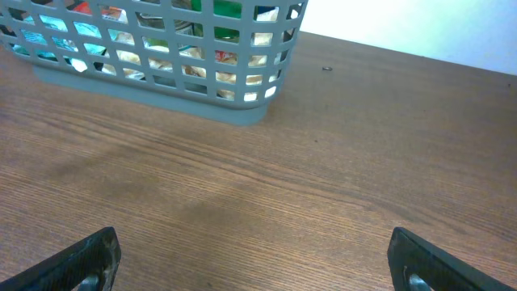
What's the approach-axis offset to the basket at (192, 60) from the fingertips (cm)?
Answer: ~20.8 centimetres
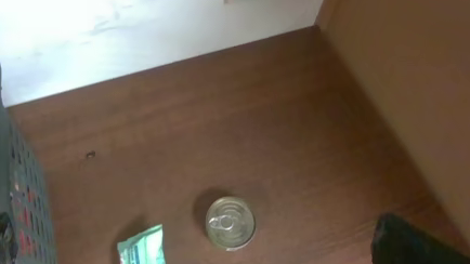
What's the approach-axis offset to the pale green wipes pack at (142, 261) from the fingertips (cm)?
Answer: ~27.7 centimetres
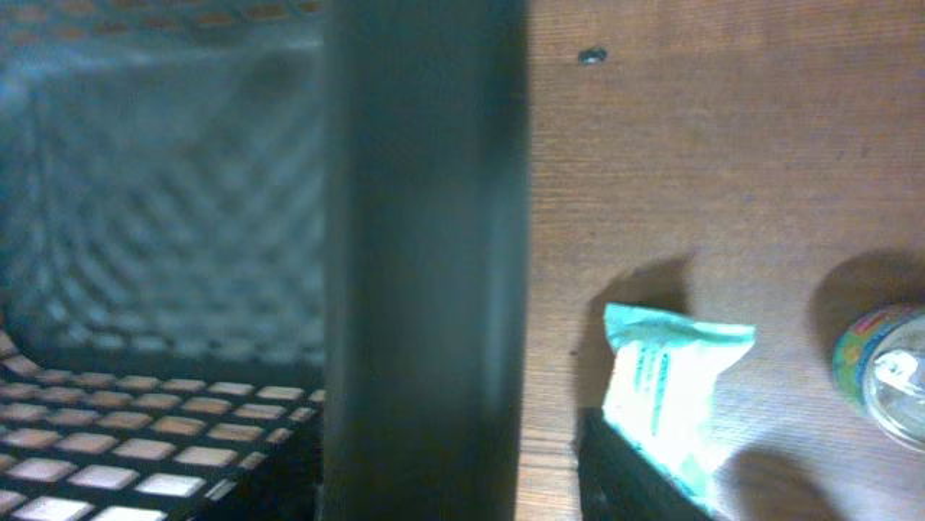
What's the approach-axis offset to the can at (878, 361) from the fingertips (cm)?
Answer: ~13.7 centimetres
